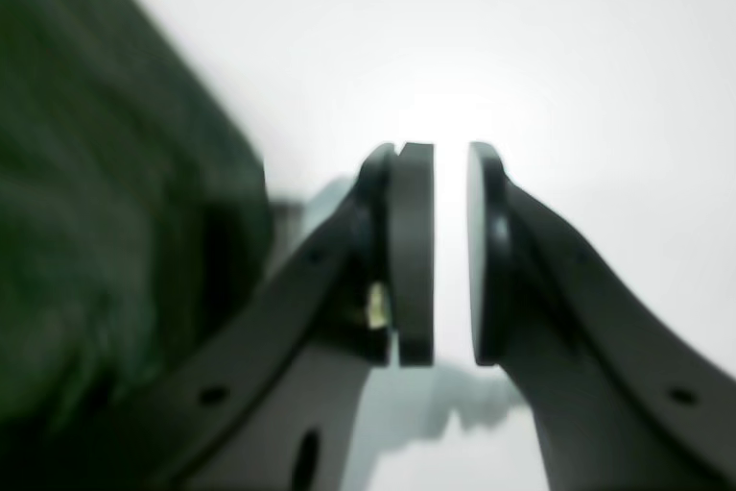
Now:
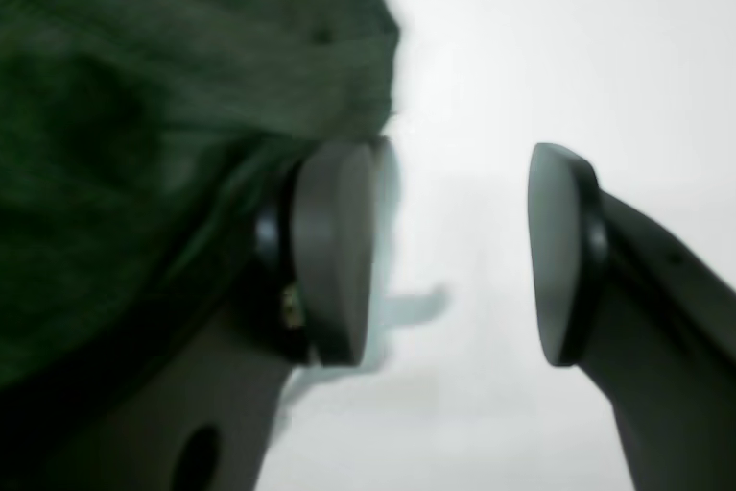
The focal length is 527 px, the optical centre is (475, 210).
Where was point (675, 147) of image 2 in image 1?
[611, 217]
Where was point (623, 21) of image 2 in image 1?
[512, 97]
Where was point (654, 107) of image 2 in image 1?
[573, 178]
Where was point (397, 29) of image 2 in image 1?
[263, 156]
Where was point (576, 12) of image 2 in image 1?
[454, 99]
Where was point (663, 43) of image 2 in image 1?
[568, 110]
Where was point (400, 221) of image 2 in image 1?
hidden
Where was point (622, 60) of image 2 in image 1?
[520, 137]
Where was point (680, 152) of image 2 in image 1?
[620, 221]
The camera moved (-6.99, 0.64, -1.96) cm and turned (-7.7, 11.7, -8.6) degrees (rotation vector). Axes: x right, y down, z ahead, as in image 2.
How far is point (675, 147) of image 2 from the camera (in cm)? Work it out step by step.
Same point in image 1: (611, 217)
Lens distortion: small
With the camera's turn undone = (611, 217) rotated by (7.7, -11.7, 8.6) degrees = (504, 159)
Disparity in x = 504 - 675 = -171 px
Pixels from centre = 504 - 475 = 29 px
Depth = (focal length * move right - pixels from centre * move ahead) / disparity = (527 * (-6.99) - 29 * (-1.96)) / (-171) = (-3683.73 - (-56.84)) / (-171) = -3626.89 / (-171) = 21.2 cm
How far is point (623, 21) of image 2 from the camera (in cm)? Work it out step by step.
Same point in image 1: (512, 97)
Lens distortion: small
With the camera's turn undone = (512, 97) rotated by (7.7, -11.7, 8.6) degrees = (426, 19)
Disparity in x = 426 - 623 = -197 px
Pixels from centre = 426 - 475 = -49 px
Depth = (focal length * move right - pixels from centre * move ahead) / disparity = (527 * (-6.99) - (-49) * (-1.96)) / (-197) = (-3683.73 - 96.04) / (-197) = -3779.77 / (-197) = 19.2 cm
